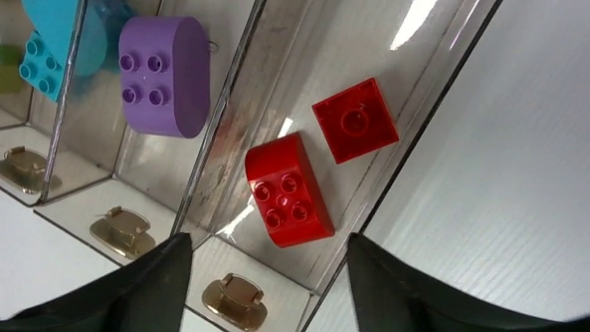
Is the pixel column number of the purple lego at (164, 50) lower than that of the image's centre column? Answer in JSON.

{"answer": "yes"}

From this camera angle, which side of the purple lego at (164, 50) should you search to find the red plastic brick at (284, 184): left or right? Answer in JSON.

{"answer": "right"}

